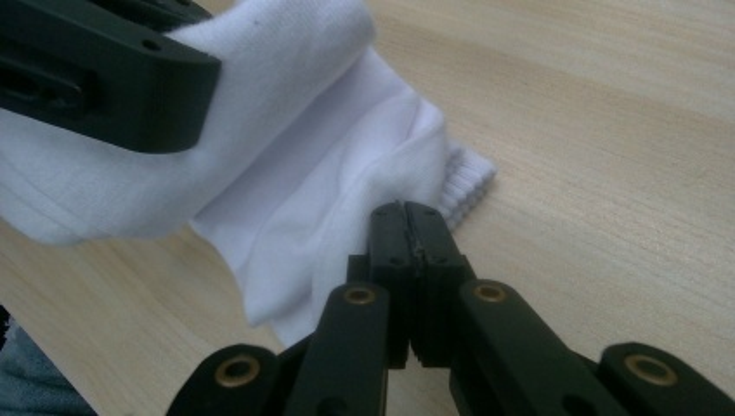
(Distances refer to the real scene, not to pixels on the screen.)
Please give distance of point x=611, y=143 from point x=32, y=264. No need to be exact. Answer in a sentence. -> From point x=611, y=143 to point x=32, y=264 it is 25 cm.
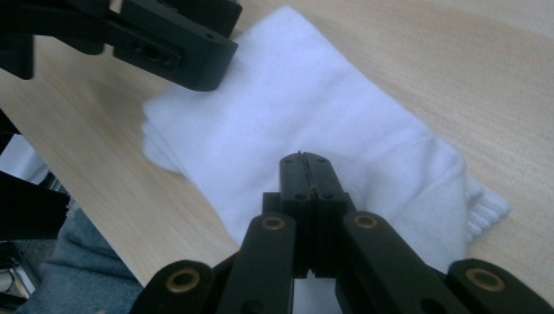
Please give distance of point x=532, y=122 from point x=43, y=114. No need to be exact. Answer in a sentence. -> From point x=532, y=122 to point x=43, y=114 it is 29 cm.
